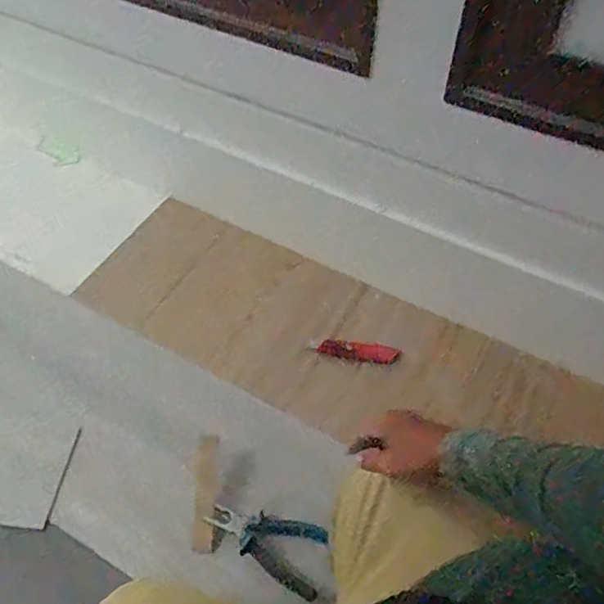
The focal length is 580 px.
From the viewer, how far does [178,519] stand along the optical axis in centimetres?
81.5

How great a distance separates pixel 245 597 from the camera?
762 mm

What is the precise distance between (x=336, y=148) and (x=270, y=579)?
0.62 meters

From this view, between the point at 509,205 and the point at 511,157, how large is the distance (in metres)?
0.08

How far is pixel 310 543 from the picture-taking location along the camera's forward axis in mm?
782

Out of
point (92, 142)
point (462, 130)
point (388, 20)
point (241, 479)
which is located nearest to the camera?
point (388, 20)

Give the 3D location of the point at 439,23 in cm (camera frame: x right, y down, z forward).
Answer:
(15.1, -30.7, 63.8)

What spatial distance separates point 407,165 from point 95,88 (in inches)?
28.81

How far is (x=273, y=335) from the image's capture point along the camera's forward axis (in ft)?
3.22

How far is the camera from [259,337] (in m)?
0.98

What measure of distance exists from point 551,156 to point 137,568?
2.448 ft

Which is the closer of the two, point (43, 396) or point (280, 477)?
point (280, 477)

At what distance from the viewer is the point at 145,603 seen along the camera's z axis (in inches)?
23.43

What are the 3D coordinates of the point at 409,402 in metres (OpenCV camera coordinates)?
(0.172, 0.160, 0.926)

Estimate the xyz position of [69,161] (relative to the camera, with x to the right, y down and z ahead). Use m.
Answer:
(-0.518, -0.312, 1.288)

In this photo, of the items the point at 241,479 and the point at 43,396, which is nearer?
the point at 241,479

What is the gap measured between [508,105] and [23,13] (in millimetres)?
977

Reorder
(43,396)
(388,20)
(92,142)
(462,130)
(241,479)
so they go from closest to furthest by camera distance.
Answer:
(388,20) < (462,130) < (241,479) < (43,396) < (92,142)

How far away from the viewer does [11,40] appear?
1.19 m

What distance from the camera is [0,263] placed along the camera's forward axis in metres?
1.07

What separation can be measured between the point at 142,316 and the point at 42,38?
0.64m

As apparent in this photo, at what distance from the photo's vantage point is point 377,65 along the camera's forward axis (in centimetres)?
72.7

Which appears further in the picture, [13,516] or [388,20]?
[13,516]
